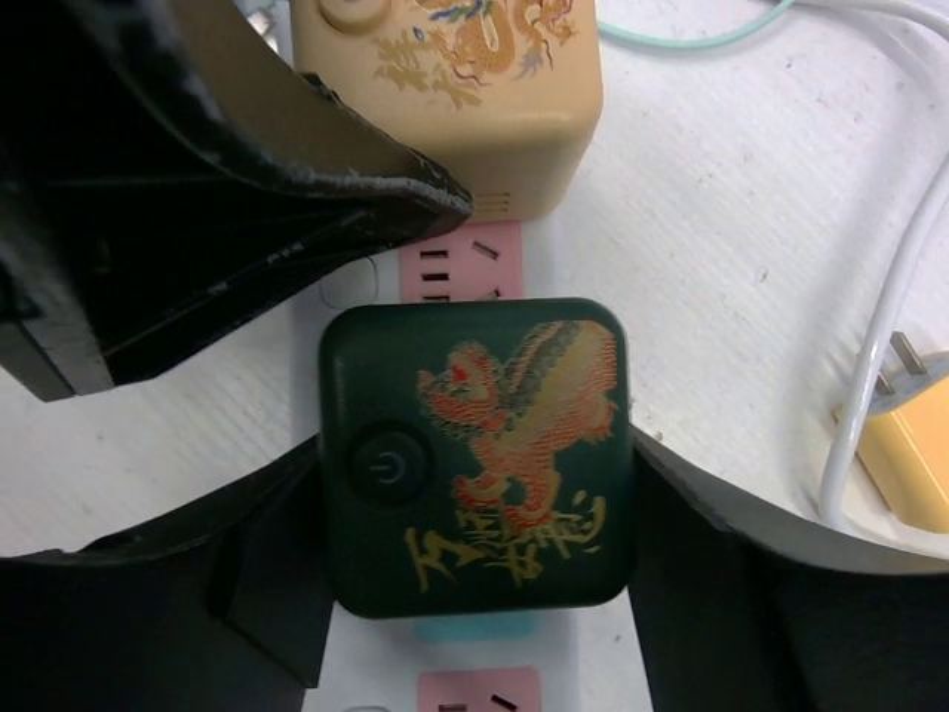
[INFO] remaining stroke from fingertips to the yellow plug: 1.1 centimeters.
[INFO] jaw tip to the white power strip at (407, 678) distance: 9.5 centimeters.
[INFO] the yellow plug left-right relation to gripper: Right.
